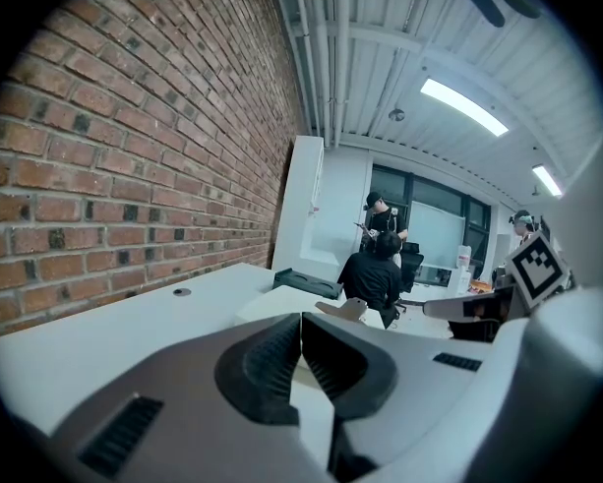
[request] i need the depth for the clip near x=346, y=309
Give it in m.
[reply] 0.326 m.
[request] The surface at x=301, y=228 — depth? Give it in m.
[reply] 1.318 m.
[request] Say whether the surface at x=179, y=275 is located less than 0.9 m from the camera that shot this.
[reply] Yep.
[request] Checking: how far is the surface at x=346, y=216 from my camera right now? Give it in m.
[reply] 2.469 m.
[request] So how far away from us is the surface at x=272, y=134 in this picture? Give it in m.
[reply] 0.940 m.
